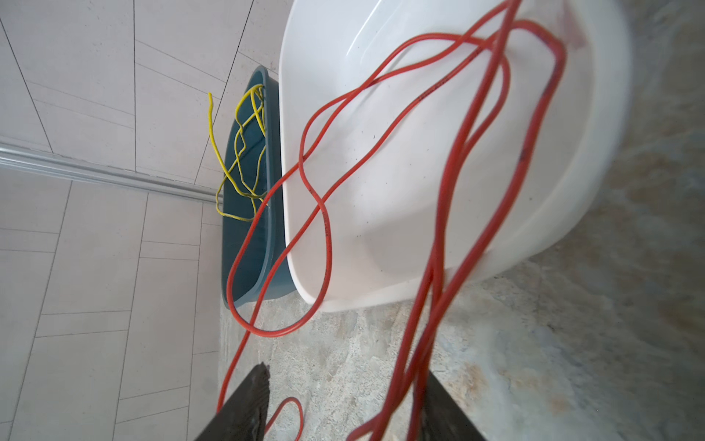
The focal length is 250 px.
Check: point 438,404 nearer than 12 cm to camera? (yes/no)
yes
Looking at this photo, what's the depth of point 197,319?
59.8 cm
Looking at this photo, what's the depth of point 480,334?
12.8 cm
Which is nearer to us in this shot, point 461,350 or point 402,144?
point 461,350
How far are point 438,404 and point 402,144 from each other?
15.5 cm
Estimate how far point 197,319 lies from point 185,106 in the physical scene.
43.8 cm
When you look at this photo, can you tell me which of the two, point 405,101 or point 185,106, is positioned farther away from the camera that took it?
point 185,106
